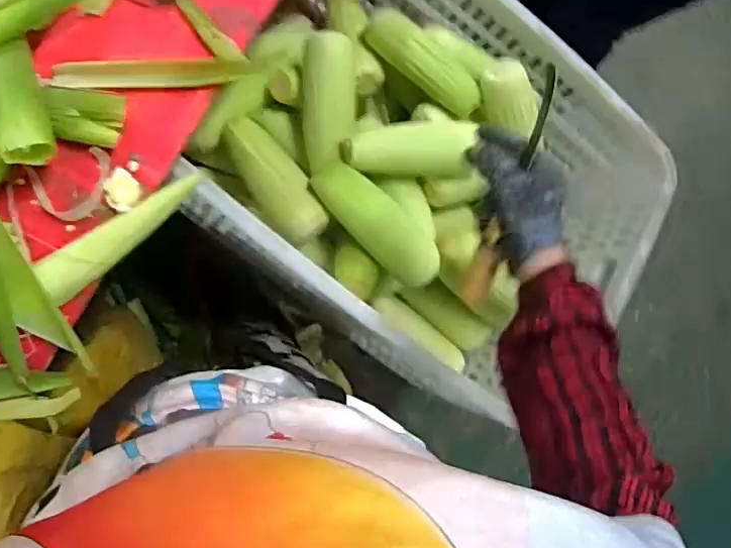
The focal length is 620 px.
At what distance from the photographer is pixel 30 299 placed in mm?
439

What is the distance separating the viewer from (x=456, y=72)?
771 millimetres

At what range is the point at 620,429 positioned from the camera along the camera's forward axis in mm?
412

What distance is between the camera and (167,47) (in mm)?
504

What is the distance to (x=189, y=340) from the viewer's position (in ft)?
4.053

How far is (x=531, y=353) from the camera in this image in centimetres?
47.4

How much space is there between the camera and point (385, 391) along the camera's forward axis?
145.9 cm

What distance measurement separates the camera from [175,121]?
0.512 metres

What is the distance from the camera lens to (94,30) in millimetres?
491
